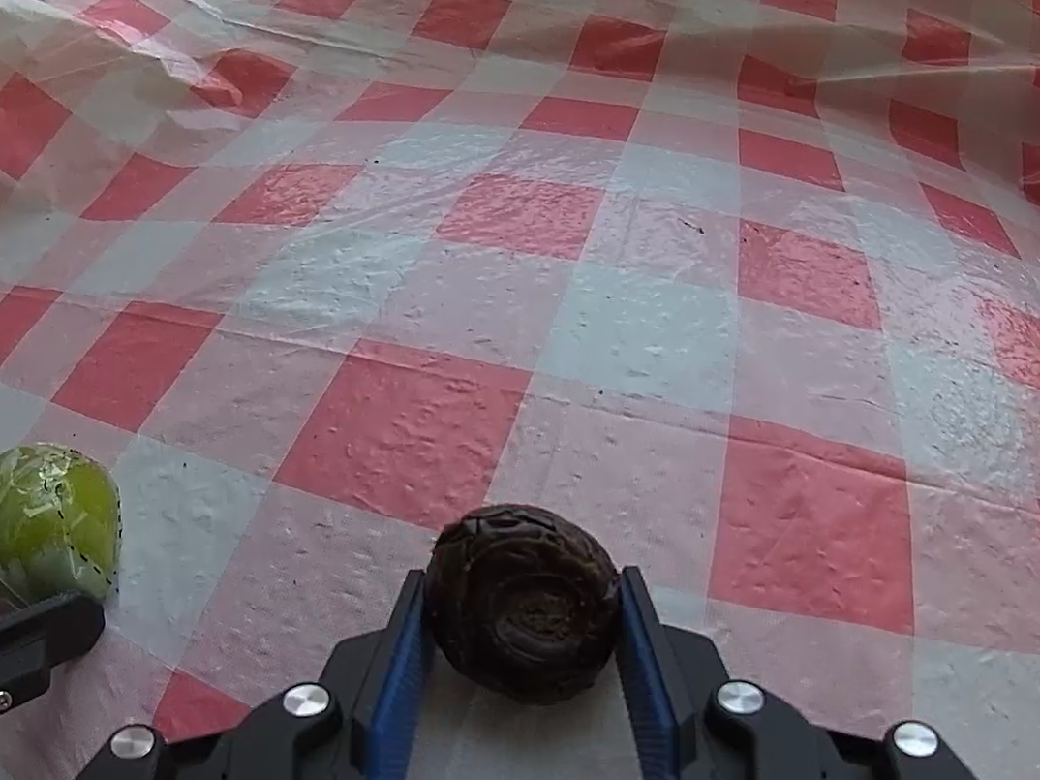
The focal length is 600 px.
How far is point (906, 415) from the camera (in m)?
0.162
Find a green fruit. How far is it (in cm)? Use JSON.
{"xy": [36, 519], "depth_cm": 11.0}
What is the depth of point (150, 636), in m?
0.122
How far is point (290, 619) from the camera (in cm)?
12.7
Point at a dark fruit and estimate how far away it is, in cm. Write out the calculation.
Position in the image: (520, 593)
Edges: (486, 686), (557, 515)
Size in pixels = √((557 - 486)² + (686 - 515)²) = 185 px
Actual size ≈ 3.5 cm
Distance = focal length · actual size / size in pixels = 600 · 3.5 / 185 = 11.4 cm
